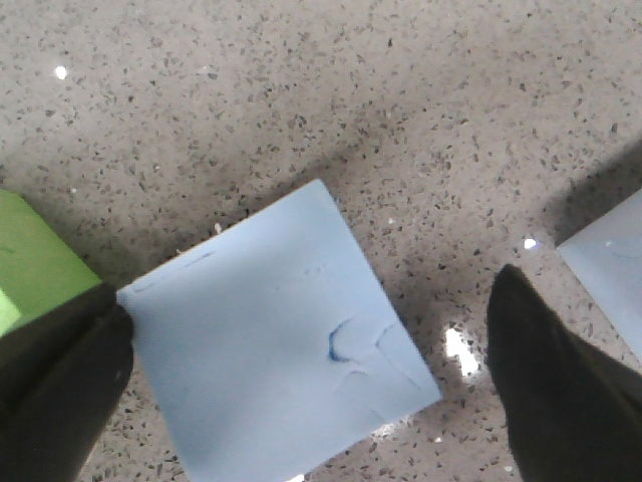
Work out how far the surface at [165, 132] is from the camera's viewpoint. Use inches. About 7.4 in from the camera.
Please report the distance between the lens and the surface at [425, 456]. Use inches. Estimated at 6.7 in.
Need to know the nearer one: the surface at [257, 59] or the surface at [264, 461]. Looks like the surface at [264, 461].
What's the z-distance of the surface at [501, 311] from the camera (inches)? Depth: 3.8 in.
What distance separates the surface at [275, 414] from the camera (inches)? Estimated at 4.4 in.
